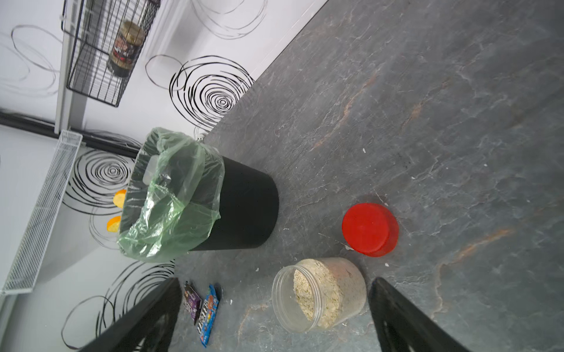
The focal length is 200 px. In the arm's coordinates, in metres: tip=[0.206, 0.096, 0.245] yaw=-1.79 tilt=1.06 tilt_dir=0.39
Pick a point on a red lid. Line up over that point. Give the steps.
Red lid: at (371, 229)
Going straight down, the gripper lands at: (411, 265)
Gap right in the image ~ -0.032 m
Gap up in the image ~ 0.042 m
Image right, in the arm's axes = (cos(yaw), sin(yaw)) = (cos(-1.79), sin(-1.79)) = (-0.217, -0.976)
Image up, in the arm's axes = (-sin(yaw), cos(yaw)) = (0.976, -0.217)
Move = gap right * image right + gap up * image up = -0.032 * (-0.217, -0.976) + 0.042 * (0.976, -0.217) = (0.048, 0.022) m
Target = tip + move = (0.206, 0.096) + (0.048, 0.022) = (0.254, 0.118) m
Distance to move = sqrt(0.048**2 + 0.022**2) = 0.053 m
Lined up before the move (within 0.02 m)? 0.053 >= 0.02, so no
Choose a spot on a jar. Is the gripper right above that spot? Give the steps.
Jar: at (318, 287)
Going straight down, the gripper lands at: (411, 265)
Gap right in the image ~ -0.070 m
Gap up in the image ~ -0.022 m
Image right, in the arm's axes = (cos(yaw), sin(yaw)) = (cos(-1.79), sin(-1.79)) = (-0.217, -0.976)
Image up, in the arm's axes = (-sin(yaw), cos(yaw)) = (0.976, -0.217)
Move = gap right * image right + gap up * image up = -0.070 * (-0.217, -0.976) + (-0.022) * (0.976, -0.217) = (-0.006, 0.073) m
Target = tip + move = (0.206, 0.096) + (-0.006, 0.073) = (0.200, 0.169) m
Distance to move = sqrt((-0.006)**2 + 0.073**2) = 0.073 m
Lined up (within 0.02 m)? 0.073 >= 0.02, so no
